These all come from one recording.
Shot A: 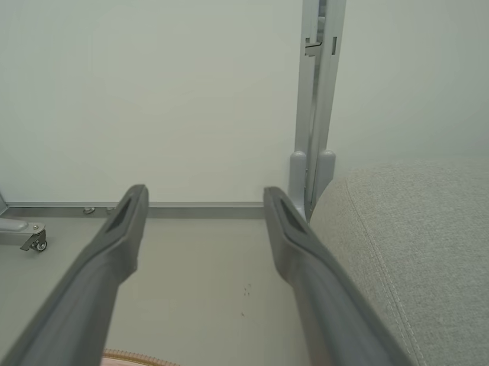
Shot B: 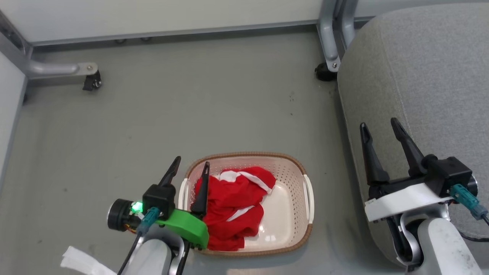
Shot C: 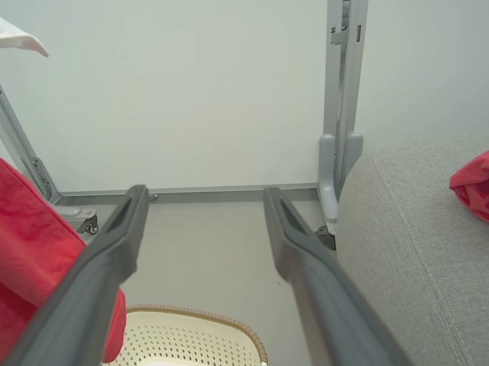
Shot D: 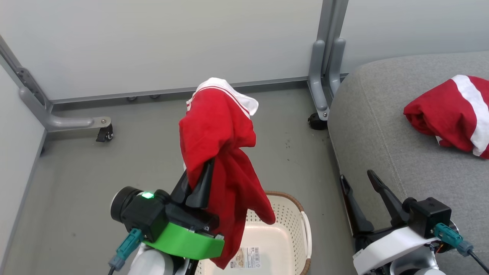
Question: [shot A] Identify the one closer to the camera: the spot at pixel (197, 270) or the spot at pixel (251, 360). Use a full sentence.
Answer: Of the spot at pixel (251, 360) and the spot at pixel (197, 270), the one nearer the lens is the spot at pixel (251, 360).

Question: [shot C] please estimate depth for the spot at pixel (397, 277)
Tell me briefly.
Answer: The spot at pixel (397, 277) sits 36.6 centimetres from the camera.

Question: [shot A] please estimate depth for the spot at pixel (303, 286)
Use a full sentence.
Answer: The picture puts the spot at pixel (303, 286) at a depth of 7.6 centimetres.

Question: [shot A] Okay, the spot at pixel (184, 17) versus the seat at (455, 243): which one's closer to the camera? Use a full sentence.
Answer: Of the spot at pixel (184, 17) and the seat at (455, 243), the one in front from the camera's view is the seat at (455, 243).

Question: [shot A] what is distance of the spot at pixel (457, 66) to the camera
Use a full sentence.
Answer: The spot at pixel (457, 66) appears at a camera distance of 68.7 centimetres.

